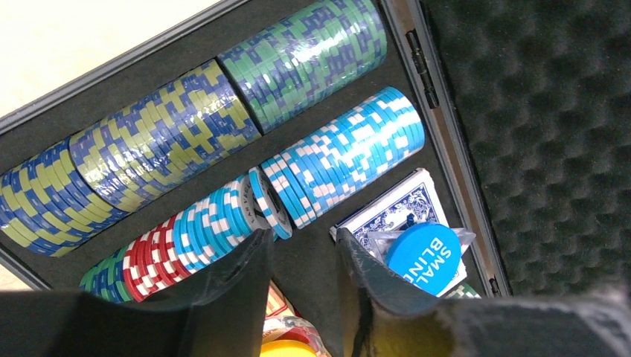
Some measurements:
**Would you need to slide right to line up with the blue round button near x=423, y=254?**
yep

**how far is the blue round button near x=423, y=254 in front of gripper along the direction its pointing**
0.7 centimeters

